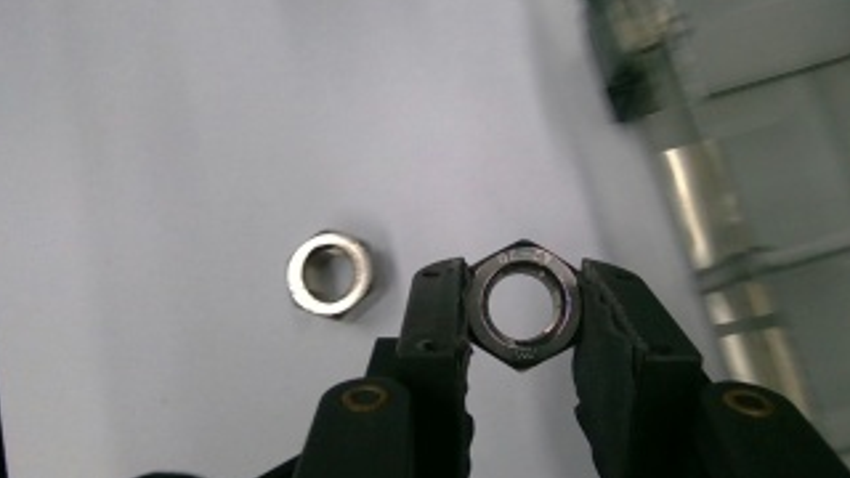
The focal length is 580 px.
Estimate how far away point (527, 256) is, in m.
0.10
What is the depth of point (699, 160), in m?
0.15
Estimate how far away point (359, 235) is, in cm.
15.6
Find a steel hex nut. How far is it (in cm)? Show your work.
Pixel: (521, 258)
Endpoints: (523, 245), (523, 367)
Size in pixels = 367 - 245 = 122 px
True size ≈ 2.1 cm
Depth = focal length × true size / size in pixels = 580 × 2.1 / 122 = 10.0 cm
